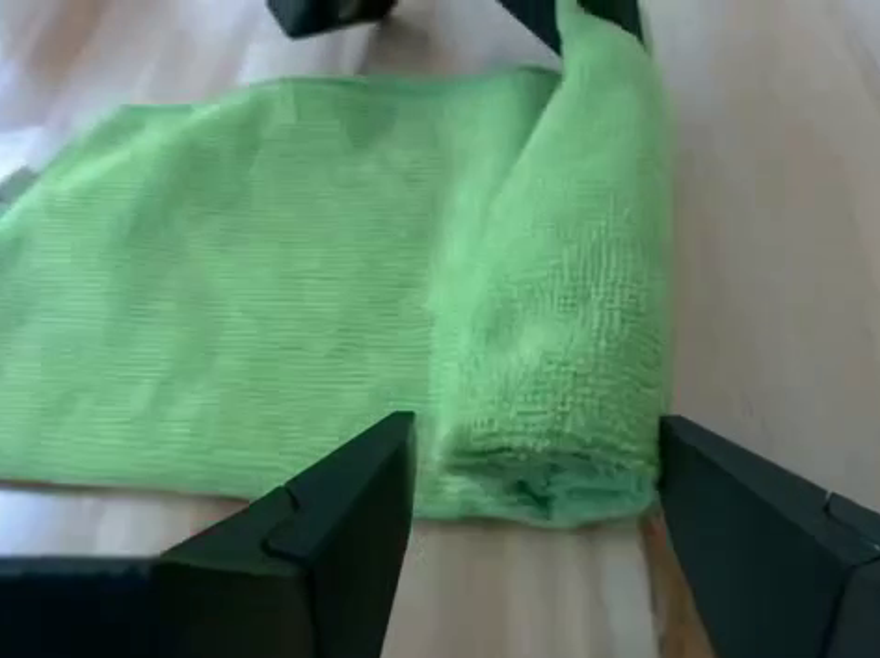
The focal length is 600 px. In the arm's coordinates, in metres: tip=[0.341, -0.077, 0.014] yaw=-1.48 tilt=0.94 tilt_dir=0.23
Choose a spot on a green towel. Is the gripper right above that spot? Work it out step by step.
Green towel: at (311, 253)
Where the gripper would land: (548, 445)
Error right in the image ≈ -0.068 m
Error up in the image ≈ 0.072 m
Image right, in the arm's axes = (cos(yaw), sin(yaw)) = (cos(-1.48), sin(-1.48)) = (0.091, -0.996)
Image up, in the arm's axes = (-sin(yaw), cos(yaw)) = (0.996, 0.091)
Move = error right × image right + error up × image up = -0.068 × (0.091, -0.996) + 0.072 × (0.996, 0.091) = (0.066, 0.074) m
New position = tip + move = (0.341, -0.077) + (0.066, 0.074) = (0.407, -0.003) m
Distance to move = √(0.066² + 0.074²) = 0.099 m
Lined up (within 0.02 m)? 0.099 ≥ 0.02, so no
